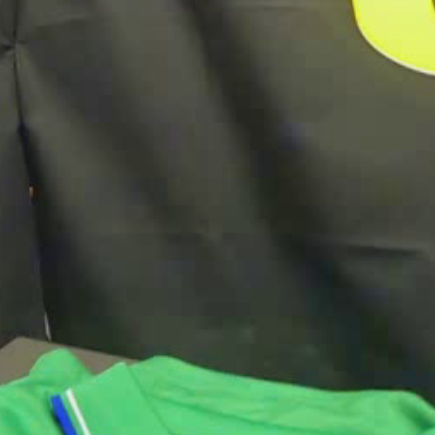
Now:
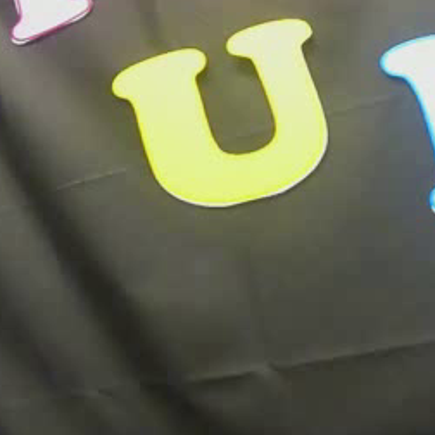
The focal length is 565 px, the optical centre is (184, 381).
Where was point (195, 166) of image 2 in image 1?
[406, 26]
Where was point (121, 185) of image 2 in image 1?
[311, 20]
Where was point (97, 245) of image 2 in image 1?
[267, 77]
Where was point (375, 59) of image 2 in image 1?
out of view
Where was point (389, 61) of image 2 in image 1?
out of view
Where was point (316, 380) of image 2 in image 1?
out of view
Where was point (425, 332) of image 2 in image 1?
out of view
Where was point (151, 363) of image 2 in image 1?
[295, 221]
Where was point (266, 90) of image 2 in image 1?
out of view
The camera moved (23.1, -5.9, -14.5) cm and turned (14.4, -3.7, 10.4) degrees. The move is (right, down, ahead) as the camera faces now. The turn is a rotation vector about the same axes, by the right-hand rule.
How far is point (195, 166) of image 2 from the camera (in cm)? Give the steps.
In image 1: (406, 26)
Lens distortion: too large to triangulate
Depth ≈ 81.8 cm
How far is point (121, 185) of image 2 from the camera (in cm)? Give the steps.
In image 1: (311, 20)
Lens distortion: too large to triangulate
Depth ≈ 86.1 cm
